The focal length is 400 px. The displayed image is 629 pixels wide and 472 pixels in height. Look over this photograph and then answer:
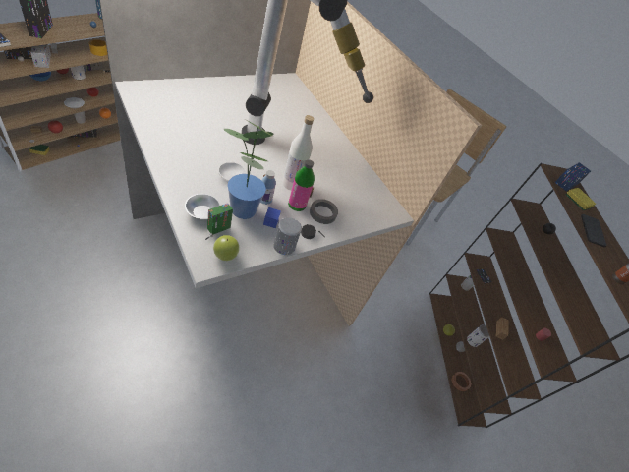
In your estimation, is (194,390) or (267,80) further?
(194,390)

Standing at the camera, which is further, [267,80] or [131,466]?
[131,466]

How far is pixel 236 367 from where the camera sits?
76.40 inches

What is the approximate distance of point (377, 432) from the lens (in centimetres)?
190.5

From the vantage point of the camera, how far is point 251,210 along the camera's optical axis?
1.350m

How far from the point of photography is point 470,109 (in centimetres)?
243.2

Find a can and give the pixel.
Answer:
(287, 236)

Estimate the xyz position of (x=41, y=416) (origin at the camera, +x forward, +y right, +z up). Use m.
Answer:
(1.629, -1.103, -0.729)

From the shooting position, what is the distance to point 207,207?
1.372m

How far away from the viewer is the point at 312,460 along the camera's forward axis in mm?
1760

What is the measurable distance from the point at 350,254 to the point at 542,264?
0.848m

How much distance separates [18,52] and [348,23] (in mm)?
1850

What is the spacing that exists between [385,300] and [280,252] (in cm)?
125.9

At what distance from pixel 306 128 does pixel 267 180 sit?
0.713 feet

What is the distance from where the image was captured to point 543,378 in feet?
5.021

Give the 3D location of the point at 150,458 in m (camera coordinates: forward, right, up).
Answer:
(1.625, -0.660, -0.898)

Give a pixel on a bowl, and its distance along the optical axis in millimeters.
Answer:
[200, 206], 1370 millimeters

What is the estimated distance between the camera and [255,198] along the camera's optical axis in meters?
1.303

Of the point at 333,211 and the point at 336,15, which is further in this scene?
the point at 333,211
